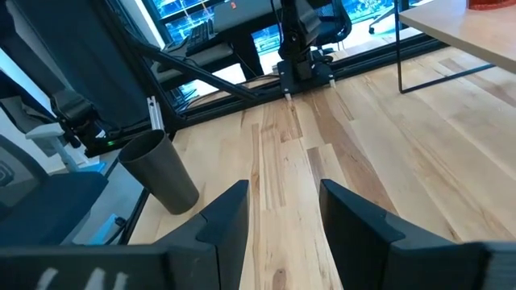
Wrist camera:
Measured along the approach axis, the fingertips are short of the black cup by 23.9 cm.
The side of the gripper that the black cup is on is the left.
